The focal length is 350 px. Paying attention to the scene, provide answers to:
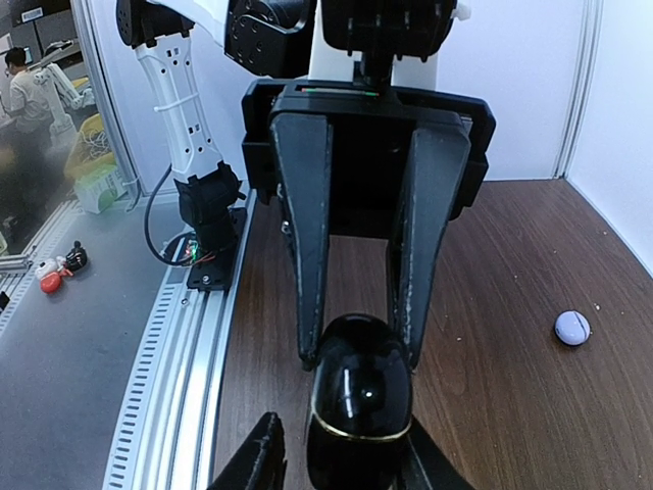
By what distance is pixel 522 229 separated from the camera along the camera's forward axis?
1.800ft

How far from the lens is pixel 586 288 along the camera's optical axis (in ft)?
1.415

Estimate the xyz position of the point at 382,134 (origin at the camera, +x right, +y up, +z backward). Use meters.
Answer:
(0.018, 0.038, -0.116)

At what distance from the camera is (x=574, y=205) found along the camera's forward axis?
1.960ft

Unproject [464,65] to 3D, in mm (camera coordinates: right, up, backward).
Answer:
(259, 344, -578)

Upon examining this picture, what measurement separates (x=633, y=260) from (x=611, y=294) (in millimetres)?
129

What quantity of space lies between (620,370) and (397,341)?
18.10 inches

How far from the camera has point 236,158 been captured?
691mm

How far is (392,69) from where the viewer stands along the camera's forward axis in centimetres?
11.5

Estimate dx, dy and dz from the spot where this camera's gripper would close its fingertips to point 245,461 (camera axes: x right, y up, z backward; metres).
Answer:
(-0.021, 0.006, 0.028)

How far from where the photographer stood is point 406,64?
119 millimetres

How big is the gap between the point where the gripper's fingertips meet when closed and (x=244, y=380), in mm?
315

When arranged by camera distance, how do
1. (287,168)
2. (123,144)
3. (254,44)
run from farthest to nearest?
(123,144) → (254,44) → (287,168)

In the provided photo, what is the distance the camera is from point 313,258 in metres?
0.095

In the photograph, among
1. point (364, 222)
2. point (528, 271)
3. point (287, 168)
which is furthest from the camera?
point (528, 271)

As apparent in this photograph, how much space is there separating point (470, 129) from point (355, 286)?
0.365 m

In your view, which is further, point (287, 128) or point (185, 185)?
point (185, 185)

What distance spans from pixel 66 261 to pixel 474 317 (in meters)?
0.696

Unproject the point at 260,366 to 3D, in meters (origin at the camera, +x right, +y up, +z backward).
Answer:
(-0.083, -0.146, -0.384)

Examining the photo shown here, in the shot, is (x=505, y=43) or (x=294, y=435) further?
(x=505, y=43)

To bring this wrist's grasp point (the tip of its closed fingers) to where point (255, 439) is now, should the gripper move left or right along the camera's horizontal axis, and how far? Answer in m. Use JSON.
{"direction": "left", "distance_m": 0.020}

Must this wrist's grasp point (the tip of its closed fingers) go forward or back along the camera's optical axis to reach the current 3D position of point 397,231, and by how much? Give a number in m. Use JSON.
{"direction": "forward", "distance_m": 0.031}

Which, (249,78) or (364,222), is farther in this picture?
(249,78)

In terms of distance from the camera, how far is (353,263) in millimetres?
509

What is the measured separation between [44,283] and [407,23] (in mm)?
691

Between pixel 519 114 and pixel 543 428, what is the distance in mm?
623

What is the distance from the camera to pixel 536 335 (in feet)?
1.260
